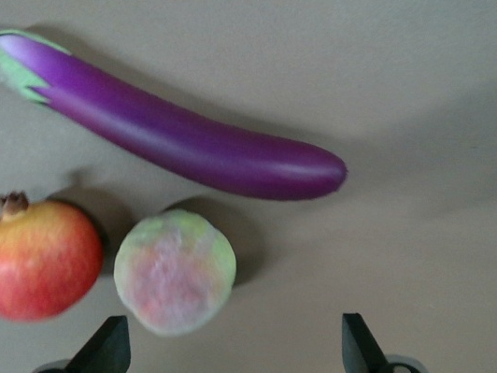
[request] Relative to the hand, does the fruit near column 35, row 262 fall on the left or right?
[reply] left
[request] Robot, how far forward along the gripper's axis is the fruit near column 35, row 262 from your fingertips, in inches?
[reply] 2.0 inches
